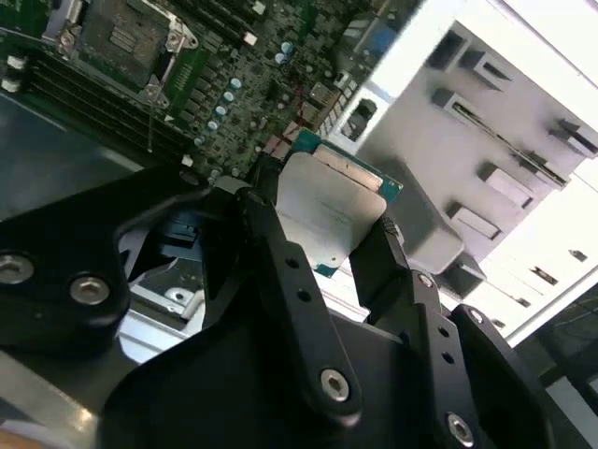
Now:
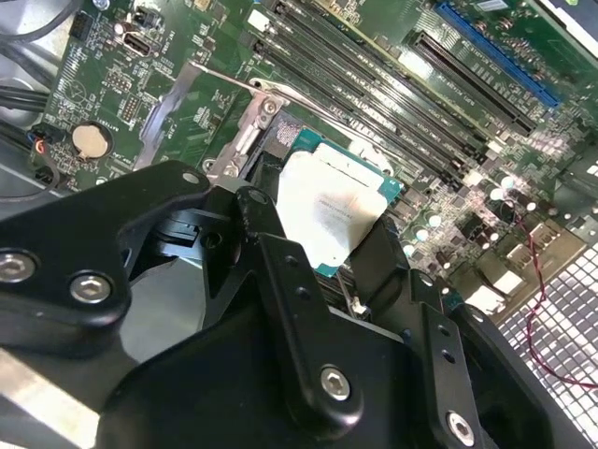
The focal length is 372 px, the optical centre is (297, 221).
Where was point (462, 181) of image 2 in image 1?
[243, 42]
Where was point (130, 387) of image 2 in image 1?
on the gripper
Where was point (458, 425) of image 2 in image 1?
on the gripper
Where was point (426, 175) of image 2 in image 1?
[225, 44]
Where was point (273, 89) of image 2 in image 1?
out of view
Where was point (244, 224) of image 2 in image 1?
on the gripper
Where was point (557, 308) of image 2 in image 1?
hidden
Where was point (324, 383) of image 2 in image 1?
on the gripper
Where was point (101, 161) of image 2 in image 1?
out of view
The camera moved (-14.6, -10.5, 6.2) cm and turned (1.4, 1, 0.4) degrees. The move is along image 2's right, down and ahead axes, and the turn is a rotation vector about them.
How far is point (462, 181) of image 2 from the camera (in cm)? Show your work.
Match in image 1: (243, 42)
Lens distortion: small
Without the rotation = (243, 42) rotated by (-1.4, -1, -0.4) degrees = (236, 53)
Disparity in x = 236 - 462 = -226 px
Pixels from centre = 236 - 297 = -61 px
Depth = (focal length * move right - pixels from centre * move ahead) / disparity = (372 * (-14.6) - (-61) * 6.2) / (-226) = (-5431.2 - (-378.2)) / (-226) = -5053 / (-226) = 22.4 cm
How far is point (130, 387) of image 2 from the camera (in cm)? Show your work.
Match in image 1: it moves with the camera, so can't triangulate
Depth ≈ 5.7 cm
